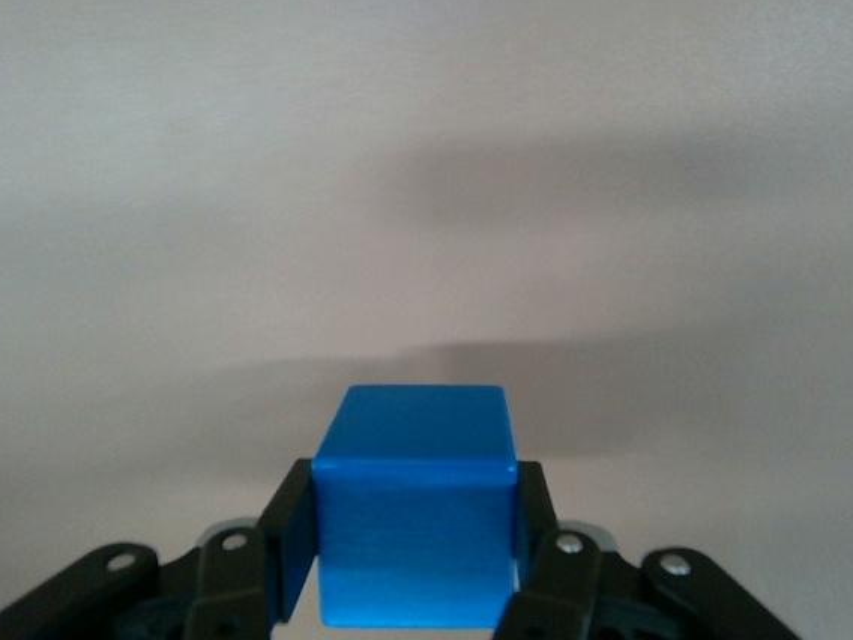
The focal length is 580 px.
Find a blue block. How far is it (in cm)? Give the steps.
Pixel: (412, 519)
Endpoints: (315, 514), (515, 501)
Apparent size = sqrt((515 - 315)^2 + (514 - 501)^2) = 200 px
Actual size: about 4.8 cm
Depth = focal length * actual size / apparent size = 580 * 4.8 / 200 = 13.9 cm
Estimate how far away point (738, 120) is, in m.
0.210
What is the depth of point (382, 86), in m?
0.206
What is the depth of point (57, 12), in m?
0.199
